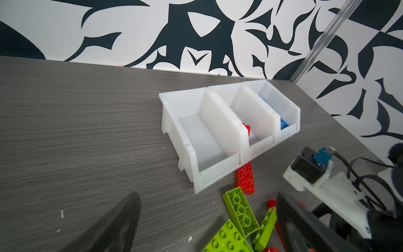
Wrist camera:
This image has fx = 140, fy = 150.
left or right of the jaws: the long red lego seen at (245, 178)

To line up with the long red lego seen at (245, 178), the gripper must shift right.

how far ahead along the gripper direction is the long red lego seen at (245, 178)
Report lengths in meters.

Projected onto the approach axis, the distance from the fingertips to the long red lego seen at (245, 178) comes to 0.143 m.

